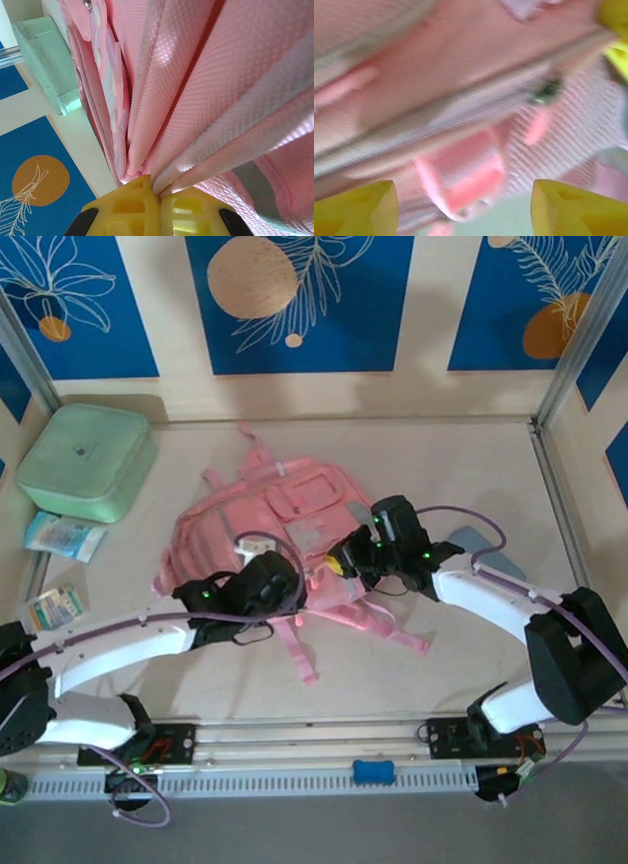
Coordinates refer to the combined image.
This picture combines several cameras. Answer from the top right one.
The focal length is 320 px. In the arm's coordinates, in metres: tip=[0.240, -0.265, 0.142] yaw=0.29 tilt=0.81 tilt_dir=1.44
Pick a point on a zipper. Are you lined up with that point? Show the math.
Zipper: pixel (546, 92)
Where the gripper would land if it went straight down: (431, 186)
Error right in the picture: about 0.035 m
Error up in the picture: about 0.033 m
Picture right, in the arm's axes = (cos(yaw), sin(yaw)) = (cos(0.29), sin(0.29)) = (0.958, 0.286)
Picture up, in the arm's axes = (-sin(yaw), cos(yaw)) = (-0.286, 0.958)
Move = error right * picture right + error up * picture up = 0.035 * (0.958, 0.286) + 0.033 * (-0.286, 0.958) = (0.024, 0.042) m
Target = tip + move = (0.240, -0.265) + (0.024, 0.042) = (0.264, -0.223) m
Distance to move = sqrt(0.024^2 + 0.042^2) = 0.048 m
Lined up (within 0.02 m)? 0.048 >= 0.02, so no
